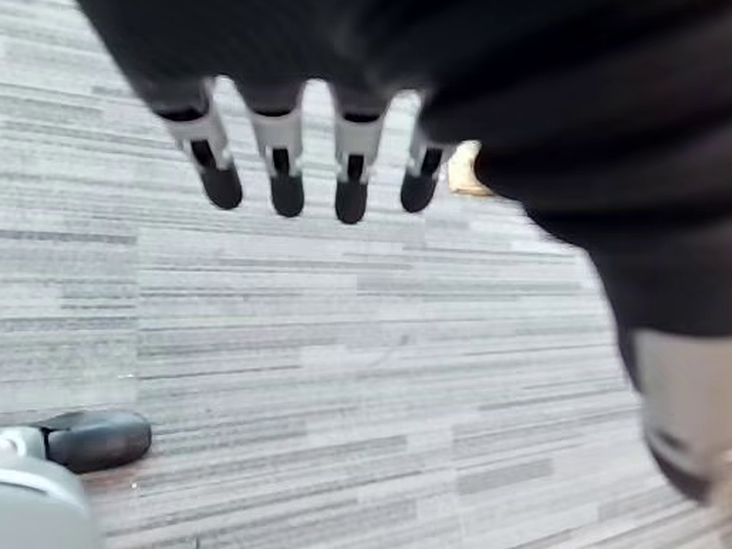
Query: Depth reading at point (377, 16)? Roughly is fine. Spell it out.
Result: seventy millimetres
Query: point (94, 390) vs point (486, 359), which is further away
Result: point (486, 359)
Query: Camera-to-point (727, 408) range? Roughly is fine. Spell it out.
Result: one hundred fifty-six millimetres
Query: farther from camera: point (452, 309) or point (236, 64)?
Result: point (452, 309)
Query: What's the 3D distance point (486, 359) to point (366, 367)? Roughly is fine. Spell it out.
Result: two hundred forty-three millimetres
